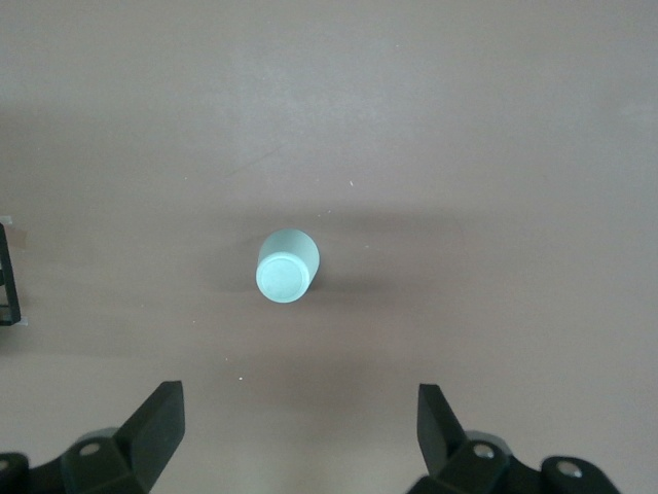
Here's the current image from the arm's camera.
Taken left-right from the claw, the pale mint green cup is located 0.030 m to the left.
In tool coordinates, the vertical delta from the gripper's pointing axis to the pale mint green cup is 0.021 m up.
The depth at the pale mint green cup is 0.411 m.
